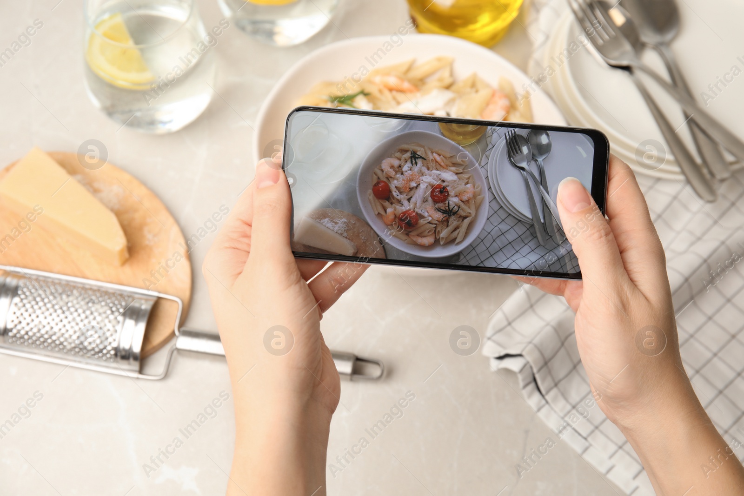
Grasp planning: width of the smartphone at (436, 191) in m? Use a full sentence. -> The width across the smartphone at (436, 191) works out to 0.086 m.
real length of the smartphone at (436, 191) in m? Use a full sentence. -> From one end to the other, the smartphone at (436, 191) is roughly 0.180 m.
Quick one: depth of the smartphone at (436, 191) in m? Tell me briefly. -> The scene depth at the smartphone at (436, 191) is 0.386 m.
